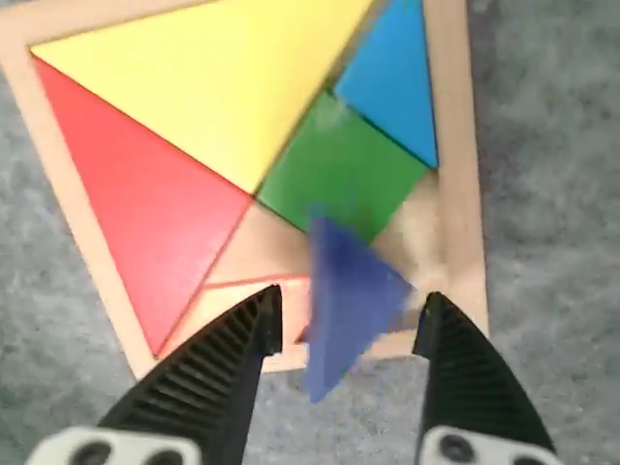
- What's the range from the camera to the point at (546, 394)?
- 159mm
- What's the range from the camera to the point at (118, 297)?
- 168mm
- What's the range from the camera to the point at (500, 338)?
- 153mm
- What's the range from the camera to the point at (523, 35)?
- 117mm
